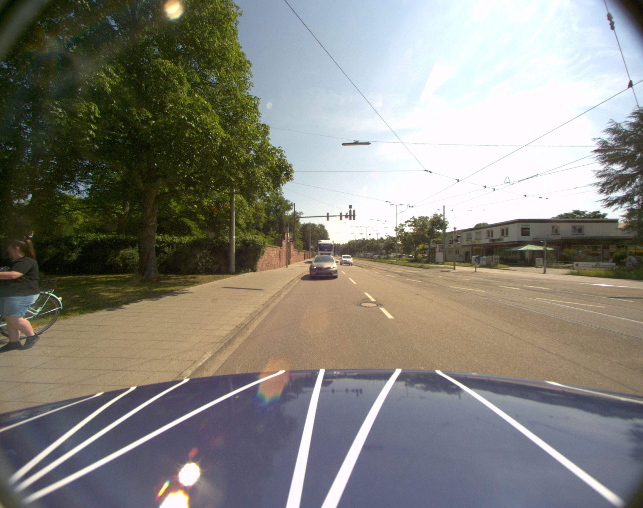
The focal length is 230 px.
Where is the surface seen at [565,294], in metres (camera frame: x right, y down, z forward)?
(10.68, 1.64, 9.93)

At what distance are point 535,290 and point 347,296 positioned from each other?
369 inches

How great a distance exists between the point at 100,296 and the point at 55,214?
13625mm

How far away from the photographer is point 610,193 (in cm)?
2637

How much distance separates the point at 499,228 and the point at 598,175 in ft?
39.3

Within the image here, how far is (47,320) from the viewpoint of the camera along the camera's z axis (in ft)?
16.5

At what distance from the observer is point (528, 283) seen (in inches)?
520

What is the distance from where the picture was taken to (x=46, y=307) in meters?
6.04

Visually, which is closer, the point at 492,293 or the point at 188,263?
the point at 492,293

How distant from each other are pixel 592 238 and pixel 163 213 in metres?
52.8

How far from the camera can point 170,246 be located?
1450 centimetres

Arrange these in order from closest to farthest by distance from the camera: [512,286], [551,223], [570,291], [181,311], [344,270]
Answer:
[181,311] < [570,291] < [512,286] < [344,270] < [551,223]

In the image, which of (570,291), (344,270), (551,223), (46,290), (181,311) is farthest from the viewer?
(551,223)

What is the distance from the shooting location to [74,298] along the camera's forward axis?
23.7 ft

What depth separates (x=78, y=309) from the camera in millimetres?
5938

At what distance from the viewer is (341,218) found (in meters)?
23.4

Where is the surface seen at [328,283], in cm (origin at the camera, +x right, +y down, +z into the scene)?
(30, 151, 1272)

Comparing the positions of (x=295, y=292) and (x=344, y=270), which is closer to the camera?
(x=295, y=292)

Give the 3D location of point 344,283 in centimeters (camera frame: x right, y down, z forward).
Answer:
(125, 150, 1279)

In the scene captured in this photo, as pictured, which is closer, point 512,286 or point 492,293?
point 492,293

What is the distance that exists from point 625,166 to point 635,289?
826 inches

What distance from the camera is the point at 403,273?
792 inches

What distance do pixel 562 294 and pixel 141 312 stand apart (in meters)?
15.5
